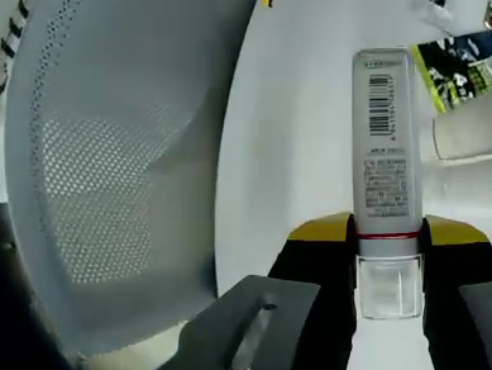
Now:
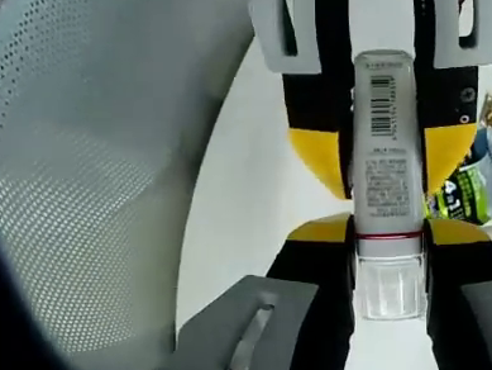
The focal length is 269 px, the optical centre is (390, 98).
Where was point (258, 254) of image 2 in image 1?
[287, 150]
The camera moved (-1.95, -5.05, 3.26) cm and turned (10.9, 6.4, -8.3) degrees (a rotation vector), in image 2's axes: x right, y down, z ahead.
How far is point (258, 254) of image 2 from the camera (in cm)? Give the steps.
Same point in image 1: (287, 150)
Lens distortion: too large to triangulate
Depth by eye ≈ 16.4 cm
